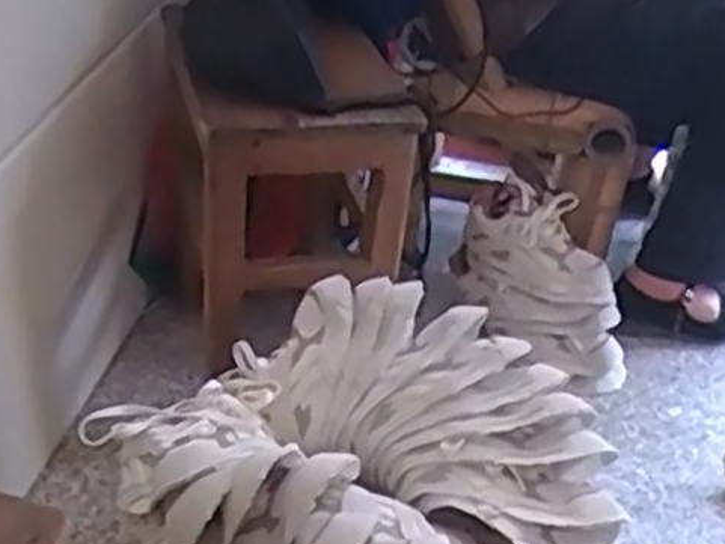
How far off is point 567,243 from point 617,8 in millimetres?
367

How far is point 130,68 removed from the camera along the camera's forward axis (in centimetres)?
186.4

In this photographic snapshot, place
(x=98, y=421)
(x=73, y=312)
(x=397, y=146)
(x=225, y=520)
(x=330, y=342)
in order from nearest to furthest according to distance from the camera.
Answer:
(x=225, y=520)
(x=98, y=421)
(x=330, y=342)
(x=397, y=146)
(x=73, y=312)

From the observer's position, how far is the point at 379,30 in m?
1.865

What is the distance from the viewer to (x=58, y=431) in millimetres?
1470

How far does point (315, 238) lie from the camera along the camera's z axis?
6.003 ft

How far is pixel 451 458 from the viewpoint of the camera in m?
1.040

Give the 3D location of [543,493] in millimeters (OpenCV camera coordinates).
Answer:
(177, 217, 1025)

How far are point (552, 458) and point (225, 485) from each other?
335 millimetres

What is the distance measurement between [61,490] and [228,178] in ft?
1.551

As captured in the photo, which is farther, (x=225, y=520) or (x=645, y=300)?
(x=645, y=300)

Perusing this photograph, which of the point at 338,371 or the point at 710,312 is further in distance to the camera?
the point at 710,312

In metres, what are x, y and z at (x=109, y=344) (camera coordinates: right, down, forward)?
(-0.416, 0.121, 1.748)

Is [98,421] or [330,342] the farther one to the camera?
[330,342]

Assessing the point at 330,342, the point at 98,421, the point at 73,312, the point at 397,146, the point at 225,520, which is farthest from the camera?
the point at 73,312

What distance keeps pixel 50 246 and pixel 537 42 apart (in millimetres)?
839

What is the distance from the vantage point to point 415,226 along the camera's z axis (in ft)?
5.353

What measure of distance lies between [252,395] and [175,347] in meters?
0.628

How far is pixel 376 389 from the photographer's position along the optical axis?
44.94 inches

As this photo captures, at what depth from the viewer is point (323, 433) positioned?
113.0 cm

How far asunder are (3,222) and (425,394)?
59.7cm

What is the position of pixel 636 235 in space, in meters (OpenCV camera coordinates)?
(0.529, -0.065, 2.086)

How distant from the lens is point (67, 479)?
142.6cm
